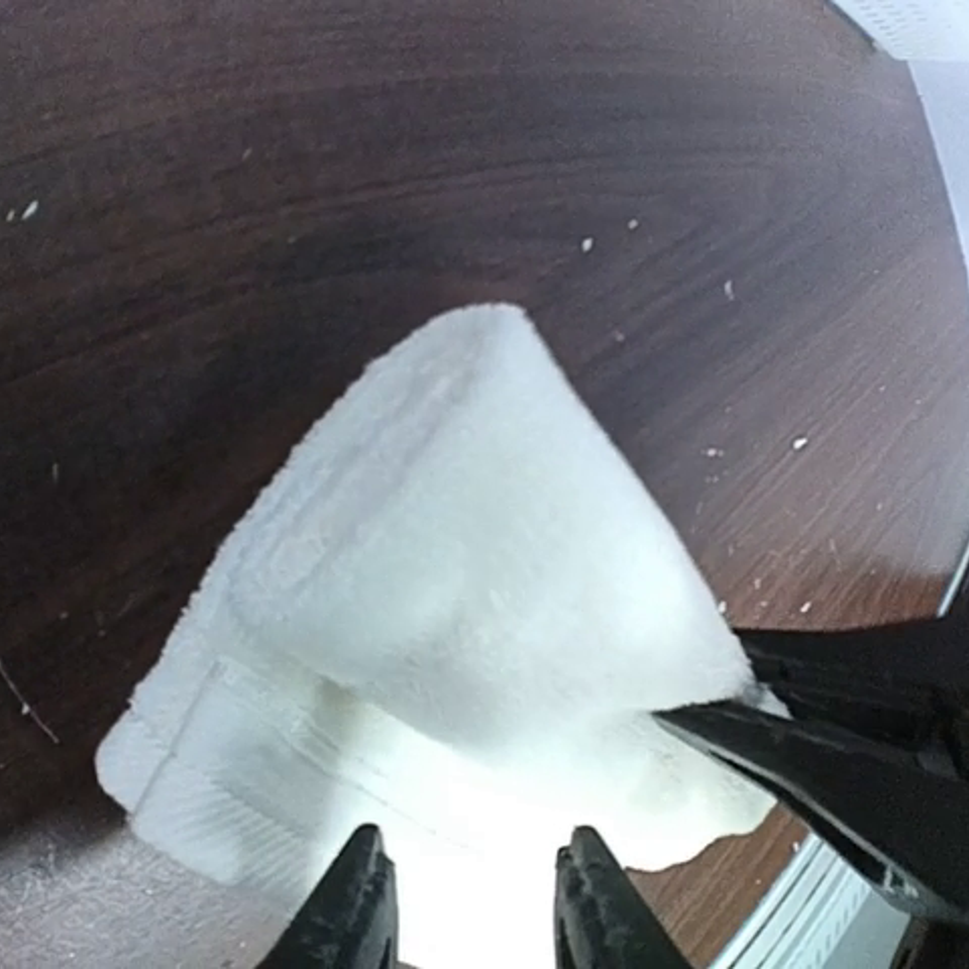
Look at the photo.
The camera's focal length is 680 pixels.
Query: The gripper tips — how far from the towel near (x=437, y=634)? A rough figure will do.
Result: 4 centimeters.
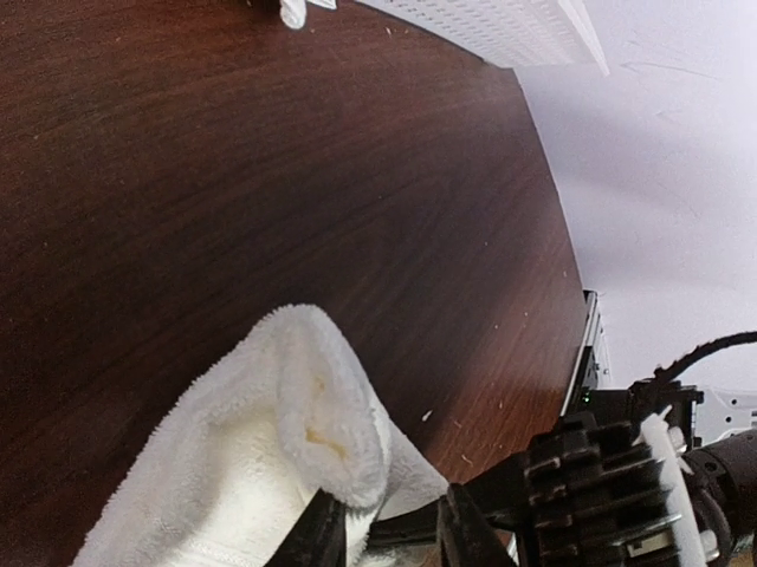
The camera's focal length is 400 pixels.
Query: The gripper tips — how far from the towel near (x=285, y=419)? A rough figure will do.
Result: 5 centimeters.
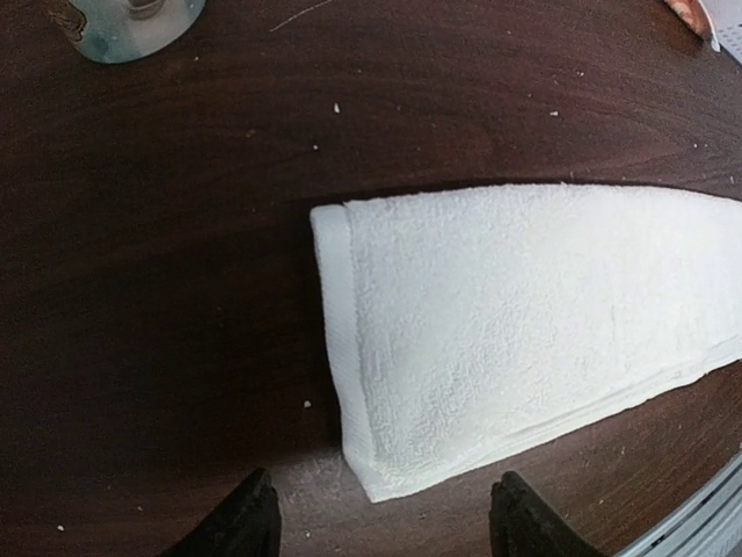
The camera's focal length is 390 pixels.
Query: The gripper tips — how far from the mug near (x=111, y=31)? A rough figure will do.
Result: 20 centimeters.
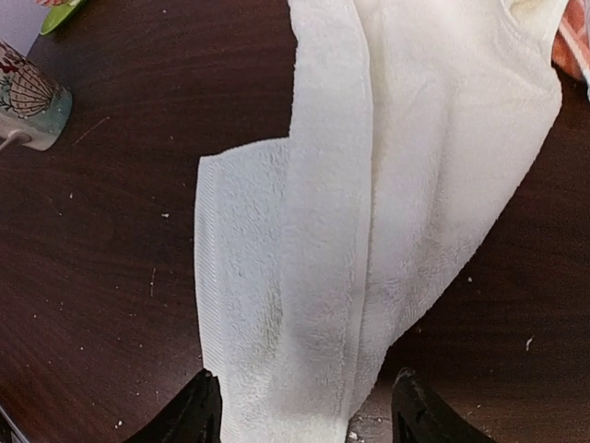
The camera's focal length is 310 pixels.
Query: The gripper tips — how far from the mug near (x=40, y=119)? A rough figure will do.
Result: 32 centimeters.
